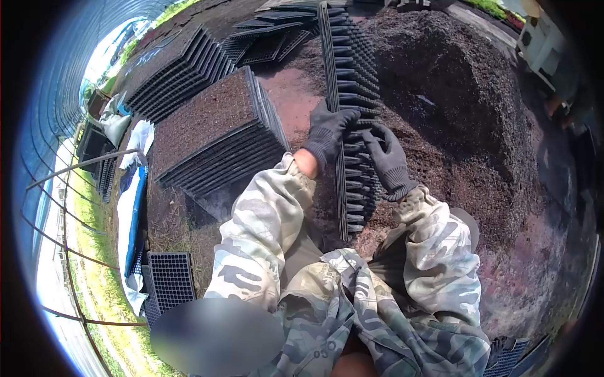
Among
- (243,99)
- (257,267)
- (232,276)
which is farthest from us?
(243,99)

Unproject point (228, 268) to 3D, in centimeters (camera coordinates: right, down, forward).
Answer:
(-11.2, 10.5, 22.5)

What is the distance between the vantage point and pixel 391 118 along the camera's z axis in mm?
721

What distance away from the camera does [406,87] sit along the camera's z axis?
69.9cm

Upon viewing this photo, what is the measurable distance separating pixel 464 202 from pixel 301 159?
708 millimetres

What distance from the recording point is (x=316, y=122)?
0.324 meters

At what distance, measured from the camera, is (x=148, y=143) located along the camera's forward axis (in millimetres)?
1245

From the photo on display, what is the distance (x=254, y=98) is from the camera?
0.549 metres

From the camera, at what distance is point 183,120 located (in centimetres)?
59.8

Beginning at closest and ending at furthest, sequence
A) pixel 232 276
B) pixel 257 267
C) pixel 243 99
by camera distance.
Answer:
pixel 232 276 < pixel 257 267 < pixel 243 99

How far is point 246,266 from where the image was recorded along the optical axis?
233 millimetres

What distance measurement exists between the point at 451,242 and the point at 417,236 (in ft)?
0.208

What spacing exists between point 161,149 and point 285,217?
0.682 m

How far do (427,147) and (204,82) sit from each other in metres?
0.997

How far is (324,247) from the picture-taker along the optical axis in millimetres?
669

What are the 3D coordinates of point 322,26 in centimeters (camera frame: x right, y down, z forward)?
(1.8, -32.2, 27.8)

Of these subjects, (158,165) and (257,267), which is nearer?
(257,267)

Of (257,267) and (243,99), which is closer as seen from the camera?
(257,267)

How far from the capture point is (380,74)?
705 mm

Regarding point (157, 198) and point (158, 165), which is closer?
point (158, 165)

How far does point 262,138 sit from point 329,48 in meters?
0.432

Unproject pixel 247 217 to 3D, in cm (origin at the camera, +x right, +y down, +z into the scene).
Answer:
(-9.8, 4.1, 27.4)

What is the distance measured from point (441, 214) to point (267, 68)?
1.214m
